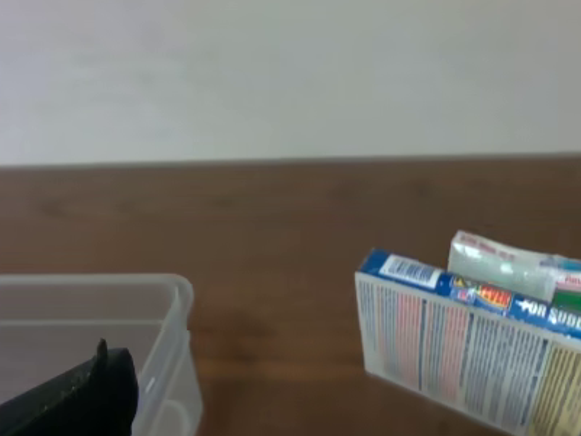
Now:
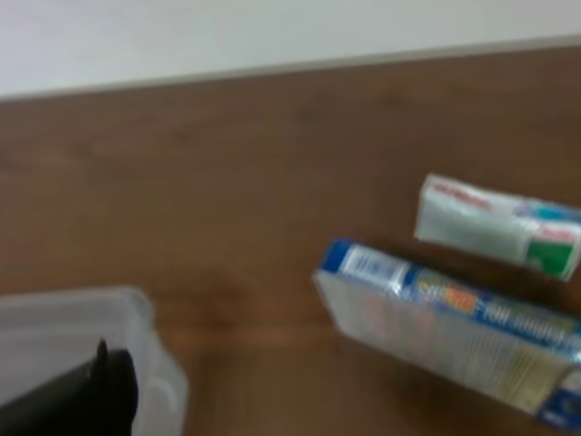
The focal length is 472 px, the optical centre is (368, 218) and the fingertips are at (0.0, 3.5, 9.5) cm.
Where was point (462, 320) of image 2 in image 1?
[497, 317]
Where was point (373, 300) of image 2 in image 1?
[406, 303]
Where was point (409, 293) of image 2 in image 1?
[444, 289]
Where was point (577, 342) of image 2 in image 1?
out of view
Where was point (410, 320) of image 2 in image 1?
[443, 328]
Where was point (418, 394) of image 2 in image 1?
out of view
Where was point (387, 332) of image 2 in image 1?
[417, 353]
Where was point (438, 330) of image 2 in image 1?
[470, 339]
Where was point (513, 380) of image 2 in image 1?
[549, 404]
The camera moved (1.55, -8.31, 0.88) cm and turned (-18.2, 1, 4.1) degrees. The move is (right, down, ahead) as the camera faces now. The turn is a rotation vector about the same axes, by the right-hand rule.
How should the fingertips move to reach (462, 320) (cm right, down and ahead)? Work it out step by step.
In image 1: (497, 317)
Lens distortion: small
Without the rotation = (497, 317) rotated by (18.2, -1, -4.1) degrees = (488, 156)
Parallax in y = 156 - 320 = -164 px
Pixels from centre = 156 - 218 = -62 px
Depth = (focal length * move down - pixels from centre * move ahead) / parallax = (472 * (-8.31) - (-62) * 0.88) / (-164) = (-3922.32 - (-54.56)) / (-164) = -3867.76 / (-164) = 23.6 cm
Right of the camera = (x - centre x) * depth / focal length = (462 - 368) * 23.6 / 472 = 4.7 cm
Down from the camera = (y - centre y) * depth / focal length = (320 - 218) * 23.6 / 472 = 5.1 cm
Offset = (right, down, depth) - fingertips = (4.7, 5.1, 23.6) - (0.0, 3.5, 9.5) = (4.7, 1.6, 14.1) cm
Would closing now pinch that exact spot? no
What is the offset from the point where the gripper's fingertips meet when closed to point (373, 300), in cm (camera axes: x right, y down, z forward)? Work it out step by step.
In image 1: (406, 303)
Lens distortion: small
Without the rotation = (406, 303) rotated by (18.2, -1, -4.1) degrees = (398, 149)
Parallax in y = 149 - 300 = -151 px
Pixels from centre = 149 - 218 = -69 px
Depth = (focal length * move down - pixels from centre * move ahead) / parallax = (472 * (-8.31) - (-69) * 0.88) / (-151) = (-3922.32 - (-60.72)) / (-151) = -3861.6 / (-151) = 25.6 cm
Right of the camera = (x - centre x) * depth / focal length = (373 - 368) * 25.6 / 472 = 0.3 cm
Down from the camera = (y - centre y) * depth / focal length = (300 - 218) * 25.6 / 472 = 4.4 cm
Offset = (right, down, depth) - fingertips = (0.3, 4.4, 25.6) - (0.0, 3.5, 9.5) = (0.3, 0.9, 16.1) cm
Would closing now pinch that exact spot? no
